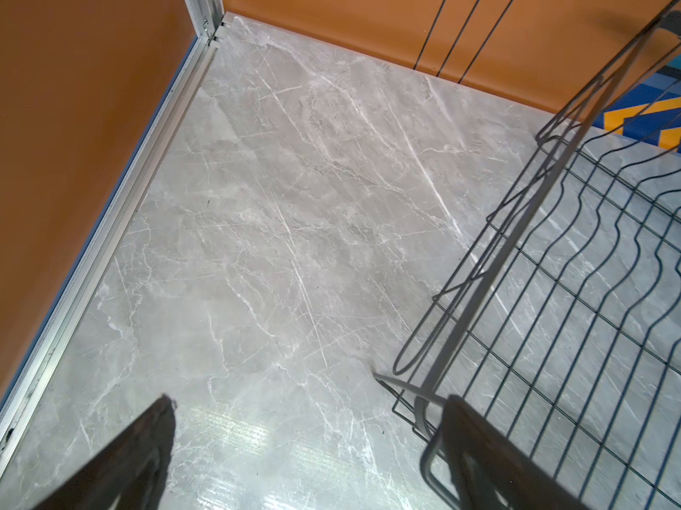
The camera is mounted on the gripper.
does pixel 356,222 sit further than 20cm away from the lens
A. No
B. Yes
B.
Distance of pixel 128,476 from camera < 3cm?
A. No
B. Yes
A.
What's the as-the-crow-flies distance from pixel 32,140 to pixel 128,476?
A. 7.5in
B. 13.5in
B.
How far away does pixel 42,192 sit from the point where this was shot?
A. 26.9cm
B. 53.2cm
A.
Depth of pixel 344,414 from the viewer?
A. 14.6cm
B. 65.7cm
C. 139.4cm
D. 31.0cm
D.
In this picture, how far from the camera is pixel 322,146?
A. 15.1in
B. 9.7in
A.
